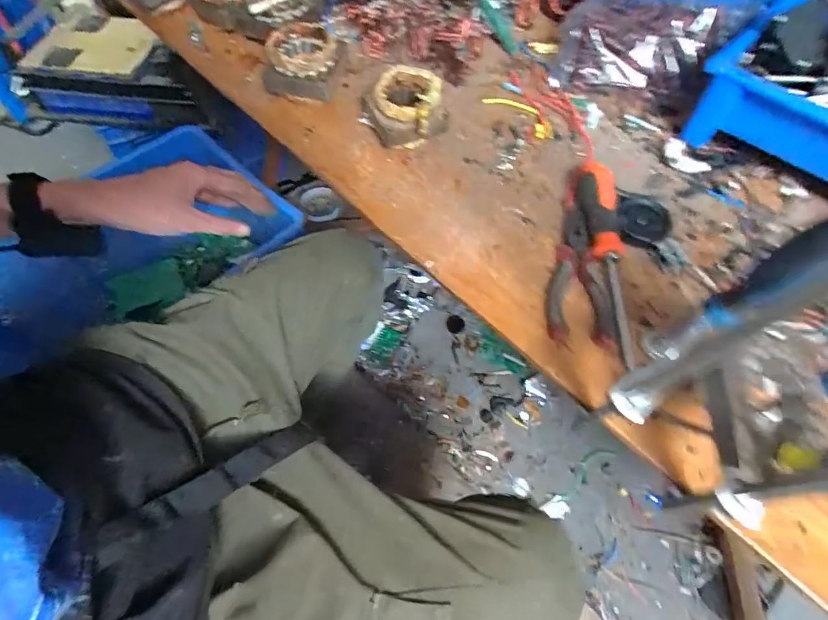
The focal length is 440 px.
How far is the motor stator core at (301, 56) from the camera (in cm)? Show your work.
Edge pixels: (264, 52), (342, 52)
Physical span: about 8.8 cm
Span in the image = 342 - 264 = 78 px
Distance from the camera = focal length * physical span / span in the image = 440 * 8.8 / 78 = 49.6 cm
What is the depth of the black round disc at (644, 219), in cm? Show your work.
Edge pixels: (617, 219), (671, 219)
Physical span: about 5.2 cm
Span in the image = 671 - 617 = 54 px
Distance from the camera = focal length * physical span / span in the image = 440 * 5.2 / 54 = 42.4 cm
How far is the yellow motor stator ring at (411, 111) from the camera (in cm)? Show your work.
Edge pixels: (405, 64), (405, 147)
Physical span: about 8.8 cm
Span in the image = 147 - 64 = 83 px
Distance from the camera = focal length * physical span / span in the image = 440 * 8.8 / 83 = 46.7 cm
